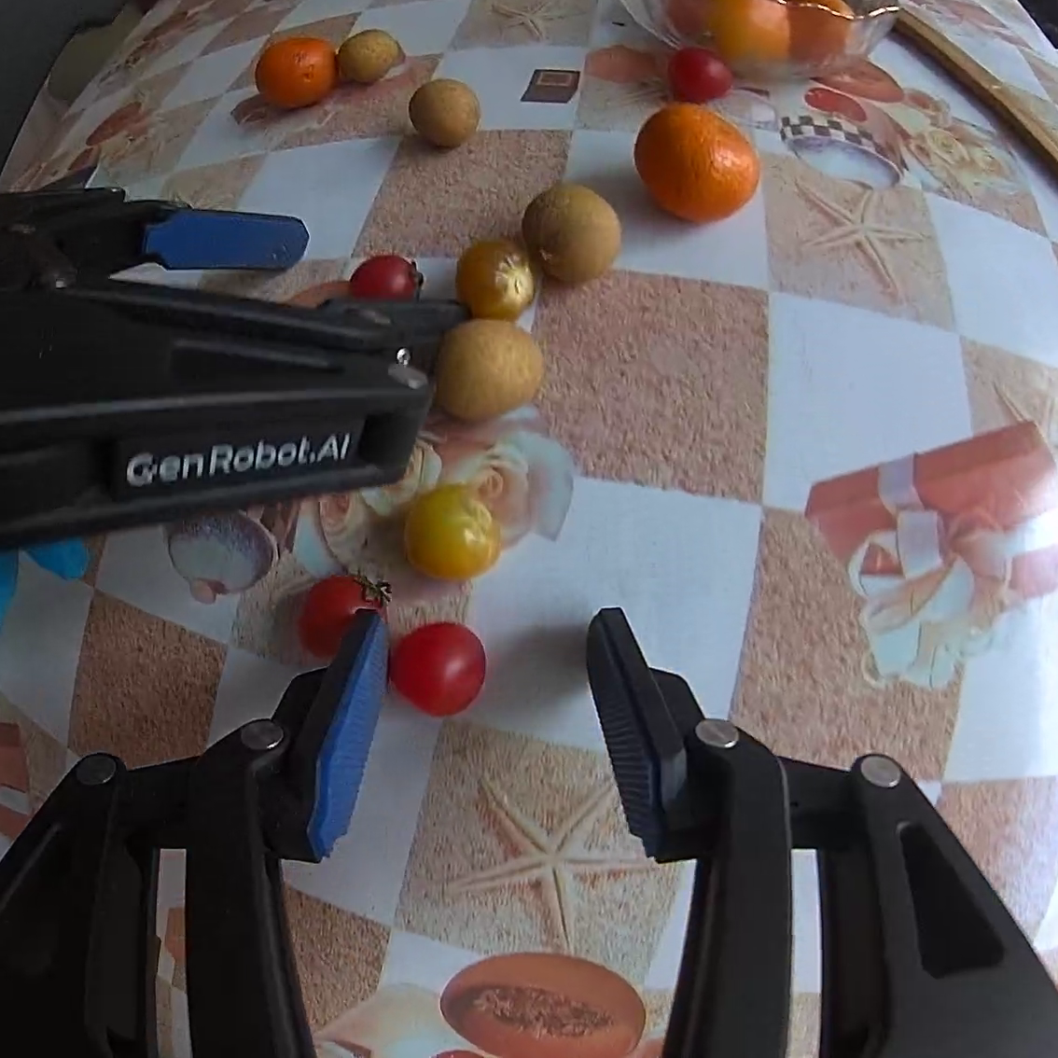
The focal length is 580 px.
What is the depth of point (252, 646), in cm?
14.5
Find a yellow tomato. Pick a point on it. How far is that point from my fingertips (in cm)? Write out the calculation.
Where the fingertips would meet: at (491, 640), depth ≈ 12.9 cm
Yellow tomato: at (452, 532), depth ≈ 12.4 cm
Ahead = object depth - fingertip depth = 12.4 - 12.9 = -0.5 cm
Right of the fingertips ≈ -0.9 cm
Down from the fingertips ≈ -2.6 cm
Distance = √(ahead² + right² + down²) = √((-0.5)² + (-0.9)² + (-2.6)²) = 2.8 cm
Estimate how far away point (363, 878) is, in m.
0.120
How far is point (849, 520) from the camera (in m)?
0.122
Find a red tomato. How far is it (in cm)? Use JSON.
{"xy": [438, 669], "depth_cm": 11.7}
